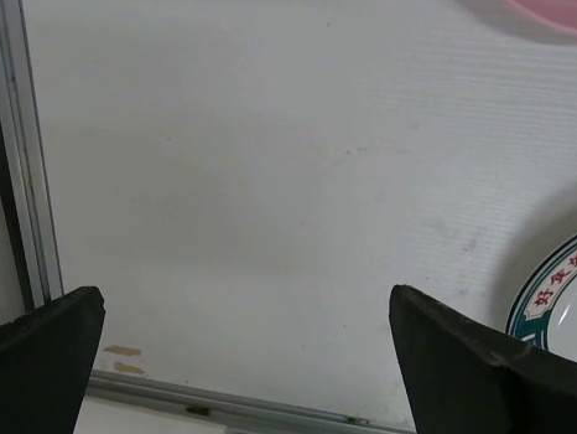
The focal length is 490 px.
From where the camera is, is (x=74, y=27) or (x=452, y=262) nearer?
(x=74, y=27)

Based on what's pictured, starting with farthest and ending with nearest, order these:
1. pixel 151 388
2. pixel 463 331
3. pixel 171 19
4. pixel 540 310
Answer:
pixel 151 388
pixel 540 310
pixel 171 19
pixel 463 331

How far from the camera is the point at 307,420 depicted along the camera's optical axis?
383mm

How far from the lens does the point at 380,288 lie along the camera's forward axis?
0.324 meters

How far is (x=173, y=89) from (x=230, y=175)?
61mm

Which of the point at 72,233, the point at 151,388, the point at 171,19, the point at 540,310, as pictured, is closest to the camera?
the point at 171,19

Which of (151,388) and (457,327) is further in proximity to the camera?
(151,388)

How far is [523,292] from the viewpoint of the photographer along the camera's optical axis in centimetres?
29.1

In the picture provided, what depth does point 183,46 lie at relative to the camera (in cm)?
27.6

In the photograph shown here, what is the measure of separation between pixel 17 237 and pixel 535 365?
0.410 metres

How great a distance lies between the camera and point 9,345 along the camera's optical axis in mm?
94

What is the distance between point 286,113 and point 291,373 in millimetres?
195

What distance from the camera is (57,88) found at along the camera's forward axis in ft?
0.969

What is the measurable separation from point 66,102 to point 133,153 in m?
0.051

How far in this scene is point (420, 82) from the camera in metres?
0.269

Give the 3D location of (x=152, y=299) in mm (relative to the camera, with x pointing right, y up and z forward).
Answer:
(-101, -61, 352)

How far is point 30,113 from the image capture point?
1.020 feet

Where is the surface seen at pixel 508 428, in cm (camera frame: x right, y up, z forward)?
(3.6, -3.4, 7.8)

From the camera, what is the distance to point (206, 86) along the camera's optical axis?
28.4cm

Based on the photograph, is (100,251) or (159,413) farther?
(159,413)

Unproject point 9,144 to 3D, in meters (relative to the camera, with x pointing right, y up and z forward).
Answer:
(-0.204, 0.053, 0.344)

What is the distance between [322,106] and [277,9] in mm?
56
